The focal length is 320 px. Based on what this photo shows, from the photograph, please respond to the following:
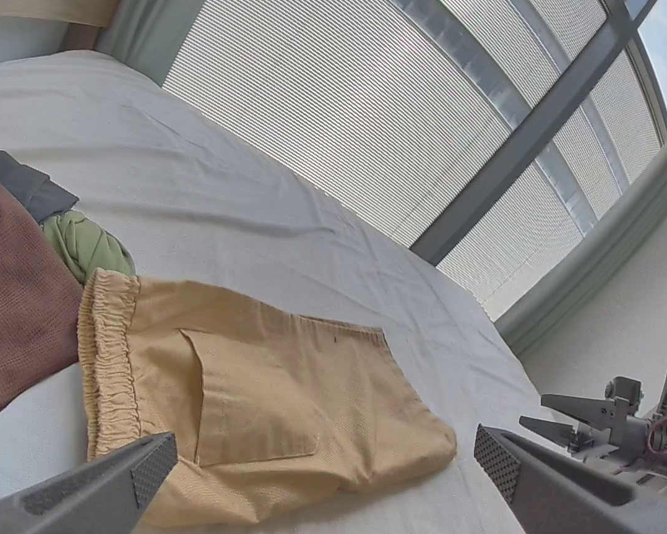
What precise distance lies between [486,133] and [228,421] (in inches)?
56.11

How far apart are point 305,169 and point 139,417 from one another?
1134 millimetres

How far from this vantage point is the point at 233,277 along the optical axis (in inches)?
16.88

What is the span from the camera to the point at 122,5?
2.243 feet

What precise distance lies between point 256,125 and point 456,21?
0.828 m

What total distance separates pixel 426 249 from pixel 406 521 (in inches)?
49.27

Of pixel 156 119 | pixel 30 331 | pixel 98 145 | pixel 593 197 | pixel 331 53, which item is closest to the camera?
pixel 30 331

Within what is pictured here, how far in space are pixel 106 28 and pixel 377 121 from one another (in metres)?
0.983

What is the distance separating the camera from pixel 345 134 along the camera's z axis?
3.770 ft

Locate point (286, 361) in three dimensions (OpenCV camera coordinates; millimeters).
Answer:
(-53, 107, 353)

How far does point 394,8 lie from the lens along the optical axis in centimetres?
90.9

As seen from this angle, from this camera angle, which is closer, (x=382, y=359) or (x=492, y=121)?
(x=382, y=359)

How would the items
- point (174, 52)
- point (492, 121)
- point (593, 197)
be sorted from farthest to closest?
point (593, 197) → point (492, 121) → point (174, 52)

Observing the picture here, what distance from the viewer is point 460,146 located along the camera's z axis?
1255mm

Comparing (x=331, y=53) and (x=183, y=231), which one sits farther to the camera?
(x=331, y=53)

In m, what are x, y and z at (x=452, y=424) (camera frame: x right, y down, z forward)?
(0.210, 0.273, 0.505)

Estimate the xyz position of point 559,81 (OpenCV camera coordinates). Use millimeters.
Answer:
(995, -814, 1122)

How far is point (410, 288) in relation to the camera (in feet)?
3.105

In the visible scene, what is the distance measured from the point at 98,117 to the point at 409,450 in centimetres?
74.0

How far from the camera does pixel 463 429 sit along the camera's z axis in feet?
1.692

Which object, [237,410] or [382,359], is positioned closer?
[237,410]

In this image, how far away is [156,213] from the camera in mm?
413

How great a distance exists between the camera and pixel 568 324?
158.3 centimetres
